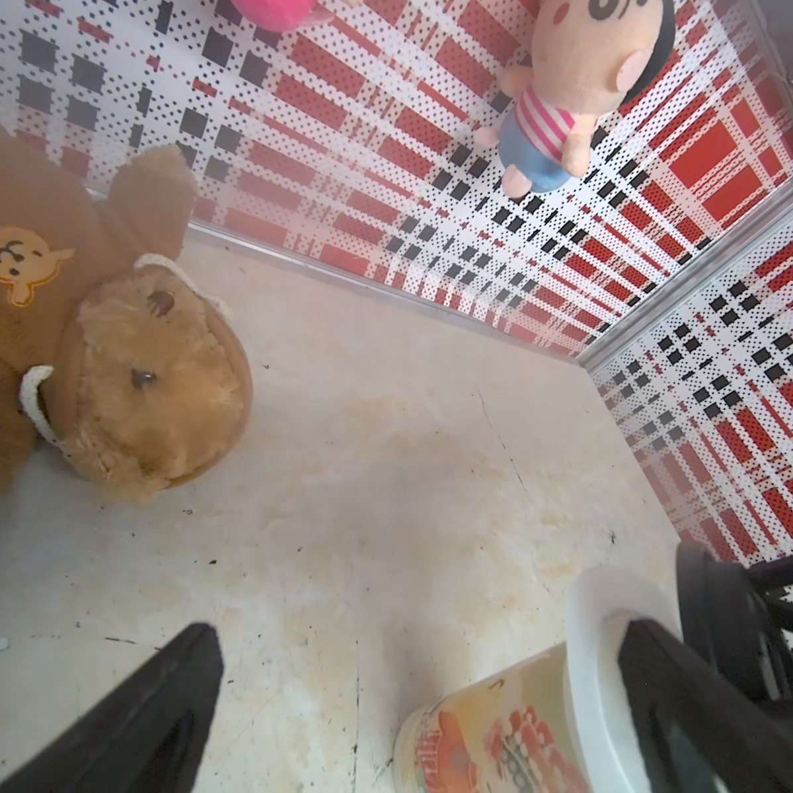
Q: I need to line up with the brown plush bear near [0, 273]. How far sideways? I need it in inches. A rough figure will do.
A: Measured left/right from the fingertips, the brown plush bear near [0, 273] sits 8 inches left.
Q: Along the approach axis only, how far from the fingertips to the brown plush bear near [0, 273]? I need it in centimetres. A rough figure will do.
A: Along where the gripper points, the separation between its tips and the brown plush bear near [0, 273] is 16 centimetres.
